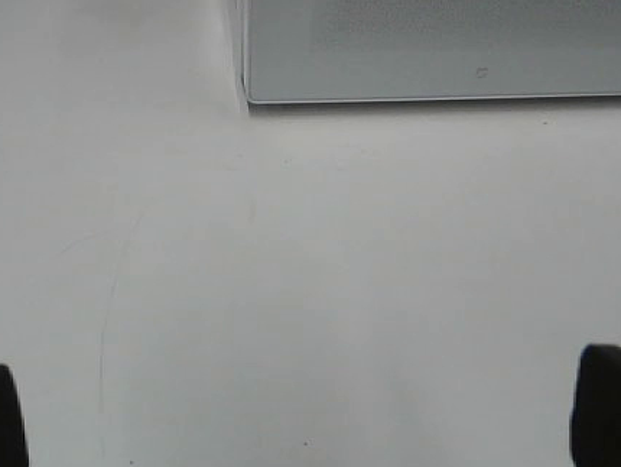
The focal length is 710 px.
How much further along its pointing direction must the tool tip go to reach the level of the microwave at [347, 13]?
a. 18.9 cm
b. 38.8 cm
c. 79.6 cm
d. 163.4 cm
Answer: b
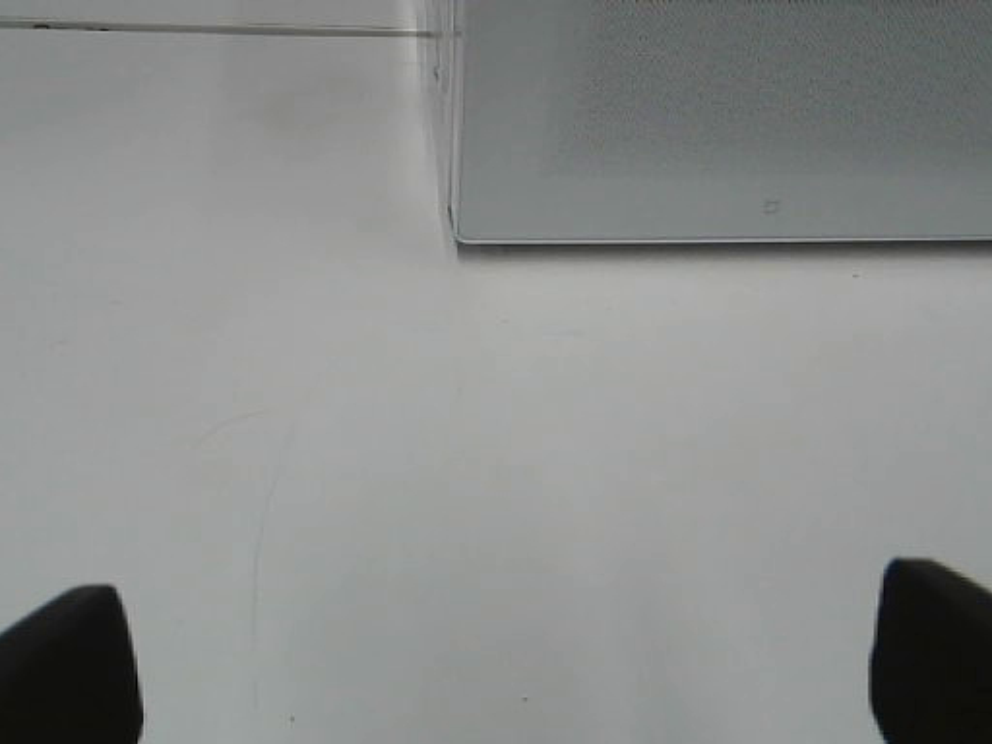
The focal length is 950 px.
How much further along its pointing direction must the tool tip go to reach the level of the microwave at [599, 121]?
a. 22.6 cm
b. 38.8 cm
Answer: b
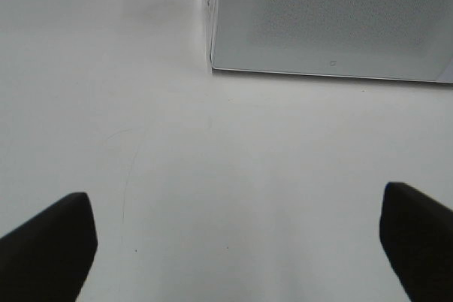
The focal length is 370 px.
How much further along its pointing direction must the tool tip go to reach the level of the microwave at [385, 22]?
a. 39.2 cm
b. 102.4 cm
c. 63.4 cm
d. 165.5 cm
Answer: a
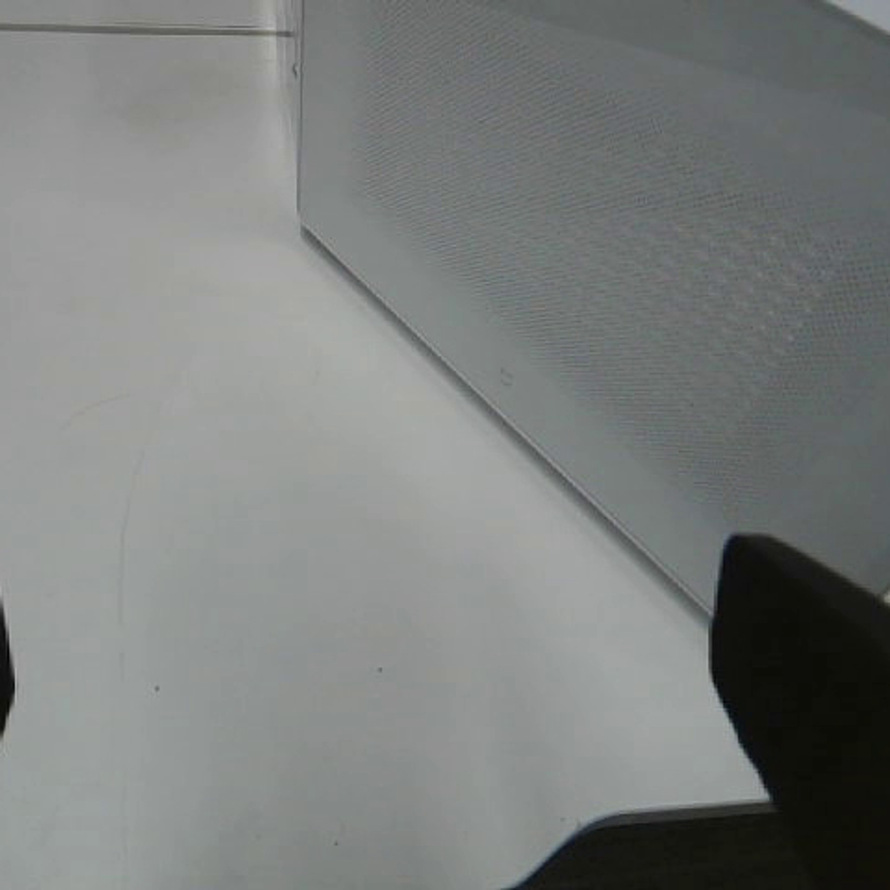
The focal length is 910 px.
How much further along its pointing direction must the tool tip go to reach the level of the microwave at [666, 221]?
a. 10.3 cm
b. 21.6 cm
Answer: b
